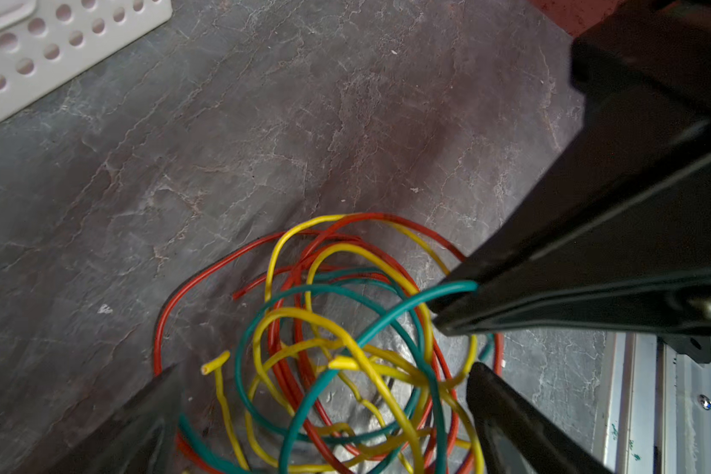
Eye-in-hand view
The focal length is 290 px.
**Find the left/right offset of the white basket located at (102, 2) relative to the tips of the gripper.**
127 mm to the left

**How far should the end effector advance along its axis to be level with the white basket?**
~135 mm

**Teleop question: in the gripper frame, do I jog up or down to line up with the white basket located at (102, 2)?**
up

